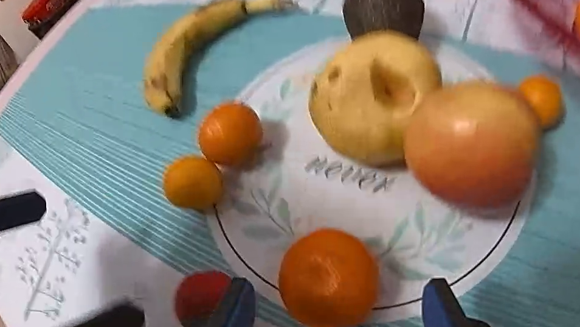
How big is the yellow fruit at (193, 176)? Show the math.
True span ≈ 3.0 cm
Edge pixels: (193, 156), (193, 209)
Span in the image = 209 - 156 = 53 px
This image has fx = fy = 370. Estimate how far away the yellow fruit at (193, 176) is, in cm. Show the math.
Depth = focal length × true span / span in the image = 370 × 3.0 / 53 = 20.9 cm
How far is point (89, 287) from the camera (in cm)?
20.4
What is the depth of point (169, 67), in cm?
25.5
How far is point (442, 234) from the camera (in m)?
0.19
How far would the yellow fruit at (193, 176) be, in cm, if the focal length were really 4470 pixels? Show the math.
Depth = focal length × true span / span in the image = 4470 × 3.0 / 53 = 253.0 cm
